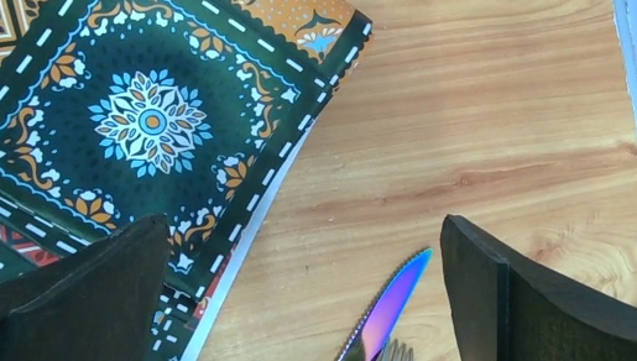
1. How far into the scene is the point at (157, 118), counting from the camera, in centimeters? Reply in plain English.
The point at (157, 118) sits 24.0 cm from the camera.
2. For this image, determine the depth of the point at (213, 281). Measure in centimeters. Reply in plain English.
From the lens, the point at (213, 281) is about 24.7 cm away.
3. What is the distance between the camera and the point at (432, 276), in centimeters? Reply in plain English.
The depth of the point at (432, 276) is 30.9 cm.
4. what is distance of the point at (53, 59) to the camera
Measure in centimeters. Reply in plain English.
Along the camera's viewing axis, the point at (53, 59) is 23.1 cm out.
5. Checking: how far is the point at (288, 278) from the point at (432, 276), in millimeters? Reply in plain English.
The point at (432, 276) lies at a distance from the point at (288, 278) of about 86 mm.
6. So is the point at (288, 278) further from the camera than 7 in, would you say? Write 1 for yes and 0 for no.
1
